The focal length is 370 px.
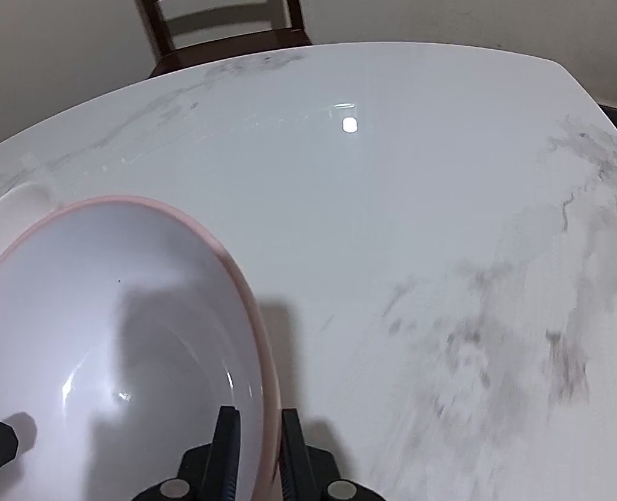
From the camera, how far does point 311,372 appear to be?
0.190m

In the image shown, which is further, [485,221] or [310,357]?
[485,221]

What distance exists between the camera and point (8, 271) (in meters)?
0.121

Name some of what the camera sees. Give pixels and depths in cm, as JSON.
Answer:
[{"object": "bowl", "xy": [105, 360], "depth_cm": 15.6}]

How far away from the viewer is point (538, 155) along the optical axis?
0.899 ft

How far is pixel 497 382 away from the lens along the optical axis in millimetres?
178

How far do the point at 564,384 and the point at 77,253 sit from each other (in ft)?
0.878

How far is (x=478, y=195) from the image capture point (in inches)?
9.85

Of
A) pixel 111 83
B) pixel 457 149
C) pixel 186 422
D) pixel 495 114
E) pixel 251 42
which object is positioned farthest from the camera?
pixel 111 83

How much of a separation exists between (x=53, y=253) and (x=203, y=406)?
0.319ft

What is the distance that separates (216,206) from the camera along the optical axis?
10.34 inches

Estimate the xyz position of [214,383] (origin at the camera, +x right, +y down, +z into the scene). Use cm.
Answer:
(-4.1, 5.9, 15.2)

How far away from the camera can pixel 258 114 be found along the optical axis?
32.2 cm

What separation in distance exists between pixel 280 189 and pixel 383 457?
0.188 meters

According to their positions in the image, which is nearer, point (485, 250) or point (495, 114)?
point (485, 250)

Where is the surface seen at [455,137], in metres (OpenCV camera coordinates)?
(0.126, -0.099, 0.286)

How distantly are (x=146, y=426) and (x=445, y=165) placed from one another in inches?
10.42

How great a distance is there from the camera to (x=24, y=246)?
0.123 m
